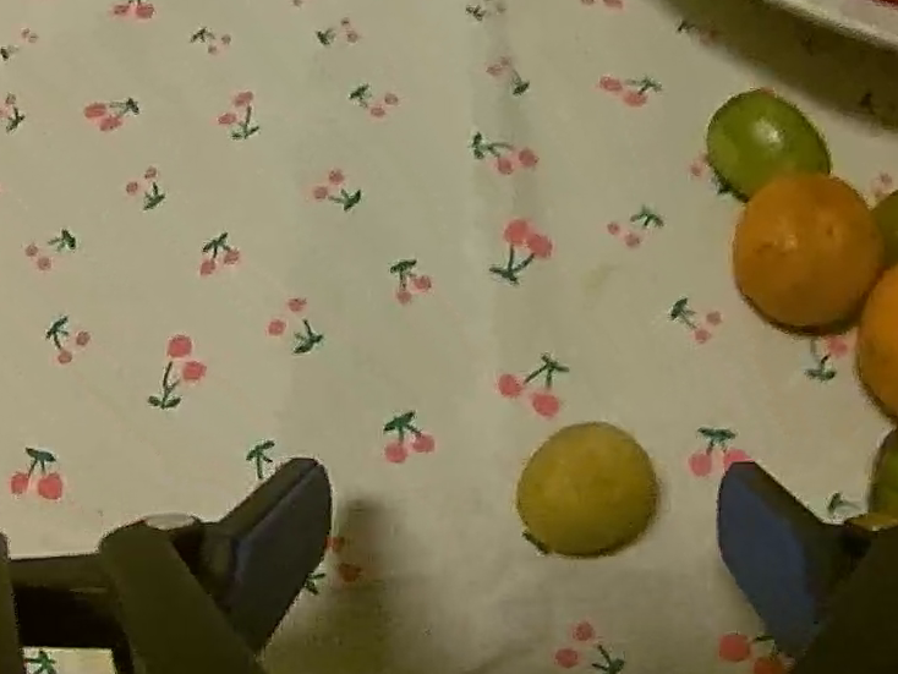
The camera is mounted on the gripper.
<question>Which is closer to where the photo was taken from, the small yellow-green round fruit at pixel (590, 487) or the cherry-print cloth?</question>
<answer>the small yellow-green round fruit</answer>
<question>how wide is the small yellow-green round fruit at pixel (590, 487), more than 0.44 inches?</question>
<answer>yes</answer>
